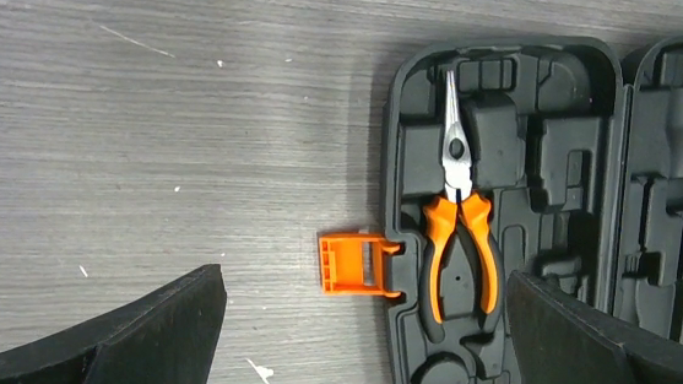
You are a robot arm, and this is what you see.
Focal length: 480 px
Operator check: the orange-and-black pliers at pixel 462,204 left or right of TCP? Reply in plain English. Right, as far as I can tell.
Operator check: the orange latch at pixel 348,274 left or right of TCP? Reply in plain English. Left, as far as I can tell.
Operator check: the black tool case at pixel 618,171 left or right of TCP? Reply in plain English. Right, as far as I can tell.
how far forward must the claw go to be level with the orange latch at pixel 348,274
Reply in plain English. 8.2 cm ahead.
